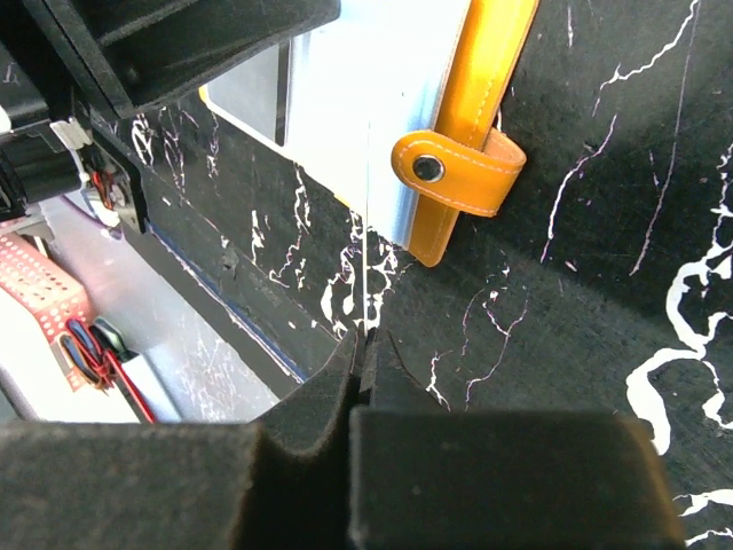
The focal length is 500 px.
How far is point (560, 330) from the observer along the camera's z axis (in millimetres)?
175

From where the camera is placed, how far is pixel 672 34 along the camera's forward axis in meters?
0.11

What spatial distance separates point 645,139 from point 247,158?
0.20 m

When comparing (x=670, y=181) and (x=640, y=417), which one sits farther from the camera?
(x=640, y=417)

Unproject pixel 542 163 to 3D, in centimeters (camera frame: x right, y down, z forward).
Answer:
(5.5, -3.5, 15.2)

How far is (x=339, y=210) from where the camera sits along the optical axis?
0.774 feet

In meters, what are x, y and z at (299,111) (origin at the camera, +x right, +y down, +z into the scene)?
(-0.027, -0.067, 0.206)

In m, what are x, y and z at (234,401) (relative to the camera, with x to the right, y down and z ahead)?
(-0.131, 0.125, 0.497)

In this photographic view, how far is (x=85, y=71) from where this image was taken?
0.469 feet

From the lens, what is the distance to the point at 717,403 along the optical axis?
14.4 cm

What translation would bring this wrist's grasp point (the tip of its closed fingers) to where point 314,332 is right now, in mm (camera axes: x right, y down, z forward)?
(-32, 17, 161)

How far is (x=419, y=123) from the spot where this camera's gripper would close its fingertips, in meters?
0.07

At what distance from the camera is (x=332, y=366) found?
0.362 ft

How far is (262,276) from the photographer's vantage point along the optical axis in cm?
32.6

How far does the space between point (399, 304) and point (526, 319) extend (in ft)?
0.22

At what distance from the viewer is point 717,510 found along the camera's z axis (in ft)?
0.53

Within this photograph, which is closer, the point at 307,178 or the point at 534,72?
the point at 534,72

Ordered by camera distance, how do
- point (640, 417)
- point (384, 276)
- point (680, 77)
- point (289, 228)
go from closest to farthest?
point (680, 77), point (640, 417), point (384, 276), point (289, 228)

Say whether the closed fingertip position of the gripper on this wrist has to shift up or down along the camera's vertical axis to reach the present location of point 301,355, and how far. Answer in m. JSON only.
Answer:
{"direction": "down", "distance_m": 0.036}

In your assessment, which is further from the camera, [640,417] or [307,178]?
[307,178]

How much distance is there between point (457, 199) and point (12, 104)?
0.12 metres

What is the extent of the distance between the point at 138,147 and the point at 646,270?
35.7 centimetres

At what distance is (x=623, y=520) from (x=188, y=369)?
0.59 meters

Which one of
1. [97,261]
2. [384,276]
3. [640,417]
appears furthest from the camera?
[97,261]

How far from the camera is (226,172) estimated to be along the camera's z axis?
0.30 metres

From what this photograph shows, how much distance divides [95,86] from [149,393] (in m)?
0.64

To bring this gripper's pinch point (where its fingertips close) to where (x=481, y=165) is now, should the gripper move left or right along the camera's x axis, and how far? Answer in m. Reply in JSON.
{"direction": "right", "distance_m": 0.034}
